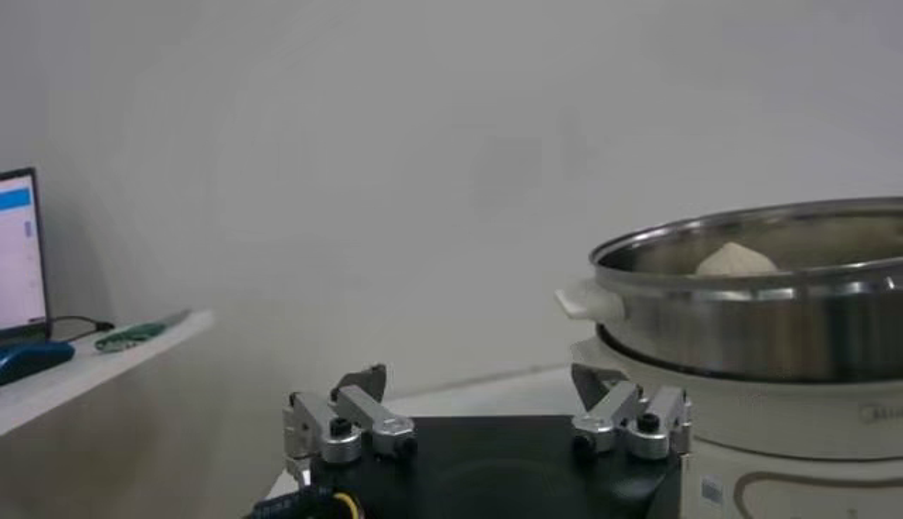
Operator: What's the z-distance of the monitor at (23, 291) from the camera?
Robot: Roughly 651 mm.
Operator: How wide is the handle at (587, 302) from the gripper's point of view?
Robot: Roughly 56 mm.
Operator: Give the depth of the handle at (587, 302) relative to the camera.
Robot: Roughly 390 mm.
